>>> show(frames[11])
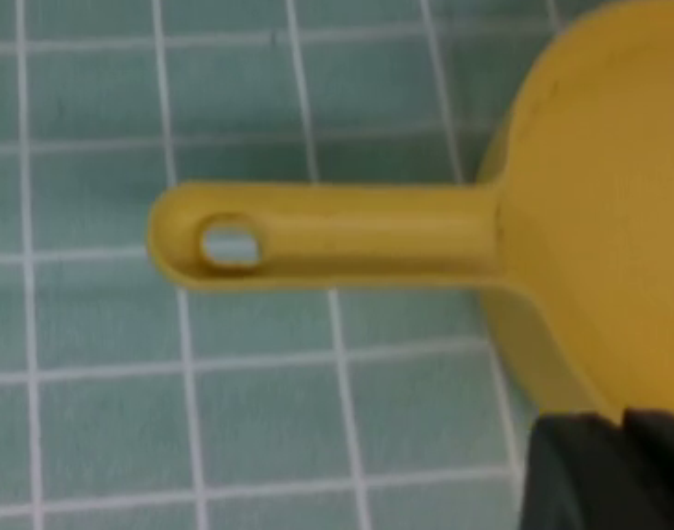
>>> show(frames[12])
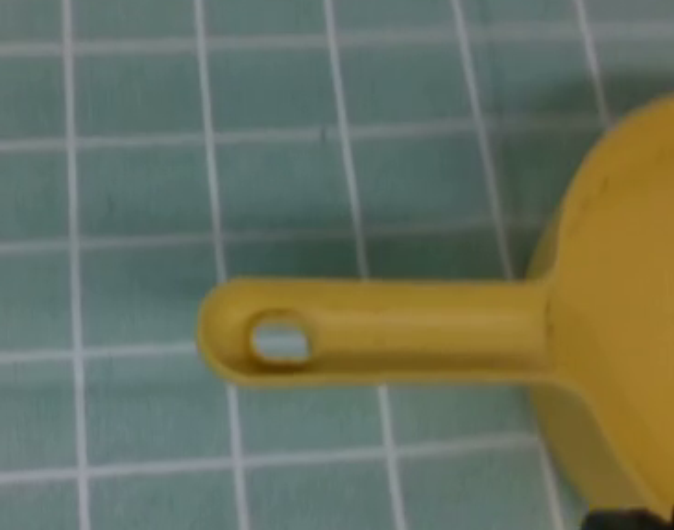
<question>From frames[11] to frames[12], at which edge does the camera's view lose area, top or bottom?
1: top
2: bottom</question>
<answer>2</answer>
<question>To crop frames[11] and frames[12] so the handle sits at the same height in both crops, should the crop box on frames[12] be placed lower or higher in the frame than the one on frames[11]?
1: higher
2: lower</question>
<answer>2</answer>
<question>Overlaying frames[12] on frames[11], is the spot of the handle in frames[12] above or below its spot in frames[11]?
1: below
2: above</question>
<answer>1</answer>
